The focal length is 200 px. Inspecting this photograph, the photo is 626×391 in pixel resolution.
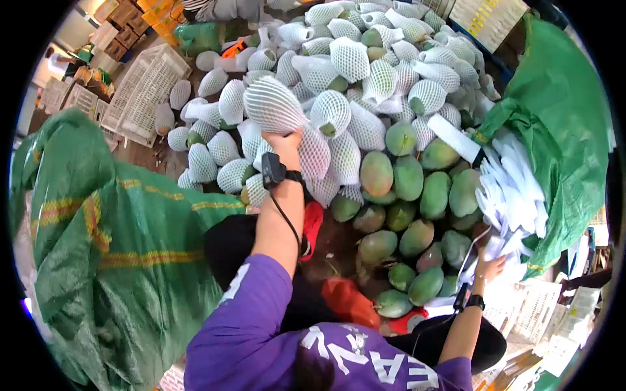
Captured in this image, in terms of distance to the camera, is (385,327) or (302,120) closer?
(302,120)

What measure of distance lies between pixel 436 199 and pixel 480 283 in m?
0.299

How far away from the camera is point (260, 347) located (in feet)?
0.500

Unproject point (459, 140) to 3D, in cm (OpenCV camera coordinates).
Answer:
(46.7, -18.3, 51.3)

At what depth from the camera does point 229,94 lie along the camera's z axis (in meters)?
0.658

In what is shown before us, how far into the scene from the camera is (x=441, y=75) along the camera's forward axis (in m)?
0.516

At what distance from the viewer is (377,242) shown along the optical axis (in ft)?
2.102

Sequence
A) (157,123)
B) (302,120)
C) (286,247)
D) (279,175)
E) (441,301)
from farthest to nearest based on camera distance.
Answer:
(157,123) > (441,301) > (302,120) > (279,175) > (286,247)

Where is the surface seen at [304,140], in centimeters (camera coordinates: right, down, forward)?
(-3.4, -16.2, 56.3)

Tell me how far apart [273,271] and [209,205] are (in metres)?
0.409

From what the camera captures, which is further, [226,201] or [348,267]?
[348,267]

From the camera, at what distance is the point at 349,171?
606mm

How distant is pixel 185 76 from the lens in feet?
2.884

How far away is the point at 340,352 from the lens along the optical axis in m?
0.213

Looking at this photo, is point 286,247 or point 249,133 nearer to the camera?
point 286,247

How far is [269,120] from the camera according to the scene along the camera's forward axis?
1.469ft

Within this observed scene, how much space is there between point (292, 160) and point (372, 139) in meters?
0.291

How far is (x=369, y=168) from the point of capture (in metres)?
0.574

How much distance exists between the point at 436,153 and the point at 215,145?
832 mm

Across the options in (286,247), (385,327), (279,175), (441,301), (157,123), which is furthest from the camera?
(157,123)

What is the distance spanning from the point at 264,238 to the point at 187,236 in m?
0.204

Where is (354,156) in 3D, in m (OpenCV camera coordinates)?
(0.118, -0.122, 0.599)

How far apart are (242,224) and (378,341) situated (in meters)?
0.323
